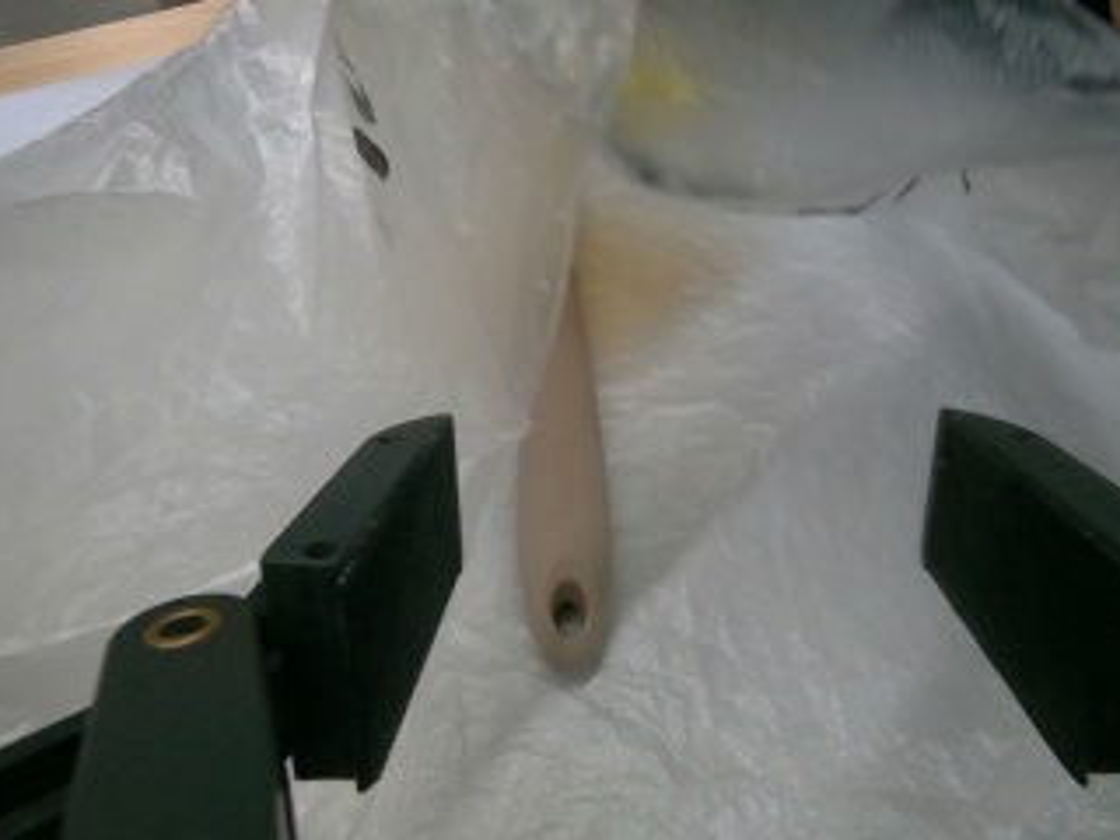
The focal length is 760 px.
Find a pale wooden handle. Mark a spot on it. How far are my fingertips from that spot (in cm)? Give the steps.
Where the fingertips would meet: pixel (681, 470), depth ≈ 11.4 cm
Pale wooden handle: pixel (561, 467), depth ≈ 19.4 cm
Ahead = object depth - fingertip depth = 19.4 - 11.4 = 8.0 cm
Right of the fingertips ≈ -2.4 cm
Down from the fingertips ≈ 0.4 cm
Straight-line distance = √(ahead² + right² + down²) = √(8.0² + (-2.4)² + 0.4²) = 8.4 cm
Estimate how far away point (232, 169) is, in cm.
28.4
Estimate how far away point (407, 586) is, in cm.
8.4
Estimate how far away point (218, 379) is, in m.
0.22
